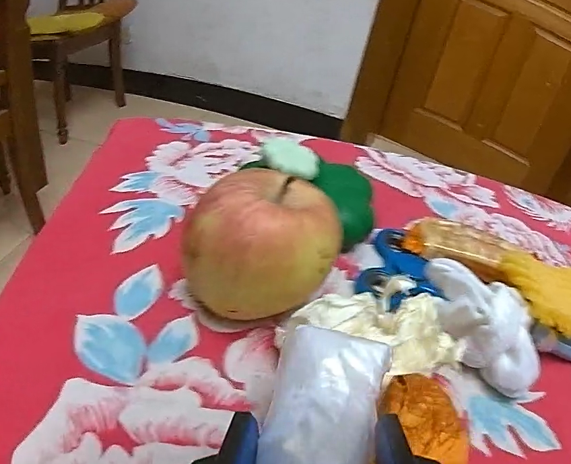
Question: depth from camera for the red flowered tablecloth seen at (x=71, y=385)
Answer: 158 millimetres

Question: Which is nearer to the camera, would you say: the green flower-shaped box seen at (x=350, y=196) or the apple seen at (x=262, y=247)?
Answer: the apple

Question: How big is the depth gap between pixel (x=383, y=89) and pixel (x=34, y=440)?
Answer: 1464 millimetres

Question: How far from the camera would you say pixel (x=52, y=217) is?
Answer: 248 millimetres

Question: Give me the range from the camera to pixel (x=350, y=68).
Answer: 1443 millimetres

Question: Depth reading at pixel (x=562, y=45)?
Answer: 1217 millimetres

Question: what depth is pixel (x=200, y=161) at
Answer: 317 millimetres

